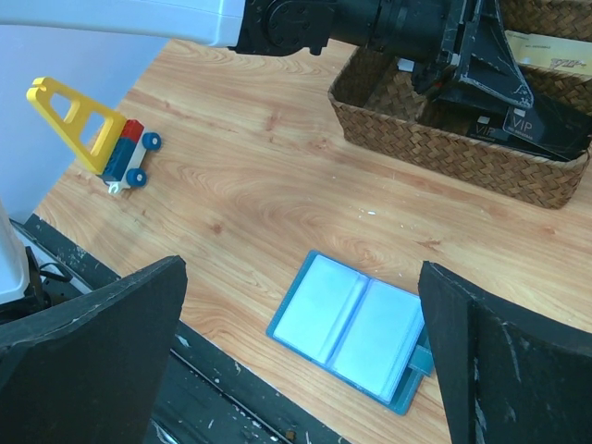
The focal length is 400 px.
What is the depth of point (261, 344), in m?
0.42
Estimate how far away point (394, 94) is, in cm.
50.6
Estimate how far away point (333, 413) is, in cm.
37.0
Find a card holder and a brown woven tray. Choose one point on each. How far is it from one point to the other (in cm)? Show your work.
Card holder: at (348, 319), depth ≈ 39.2 cm
Brown woven tray: at (408, 129), depth ≈ 39.9 cm
Gap across the image ≈ 19.9 cm
Depth gap = 39.9 - 39.2 = 0.7 cm
Distance = sqrt(gap across the image^2 + depth gap^2) = sqrt(19.9^2 + 0.7^2) = 19.9 cm
